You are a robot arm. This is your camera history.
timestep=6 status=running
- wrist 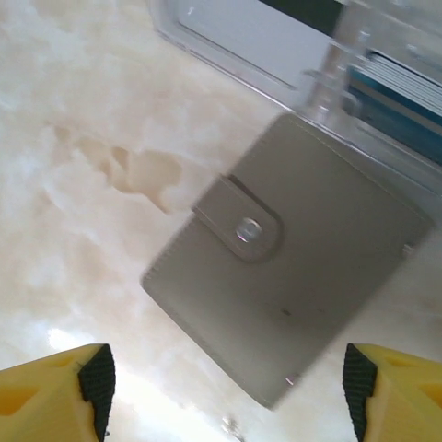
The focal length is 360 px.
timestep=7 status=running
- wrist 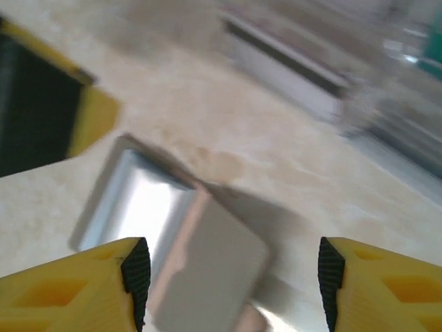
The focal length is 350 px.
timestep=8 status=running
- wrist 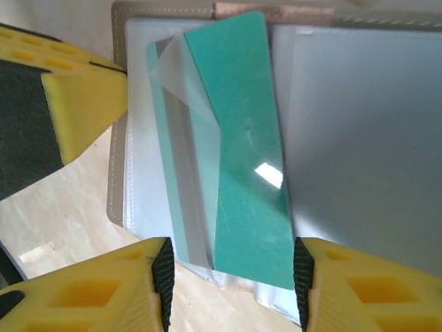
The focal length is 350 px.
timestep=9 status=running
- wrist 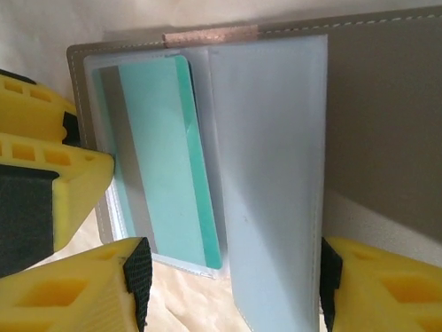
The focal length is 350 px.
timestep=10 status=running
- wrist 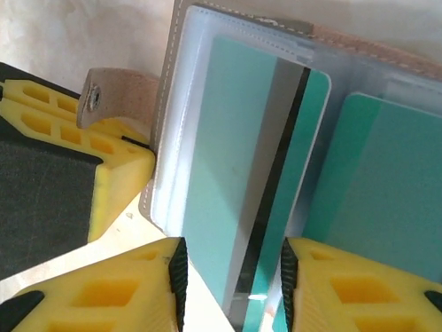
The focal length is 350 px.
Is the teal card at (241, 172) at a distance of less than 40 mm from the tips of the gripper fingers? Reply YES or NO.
YES

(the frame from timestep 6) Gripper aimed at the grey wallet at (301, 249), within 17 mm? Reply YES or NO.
NO

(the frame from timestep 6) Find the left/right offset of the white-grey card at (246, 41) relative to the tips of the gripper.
8 mm to the right

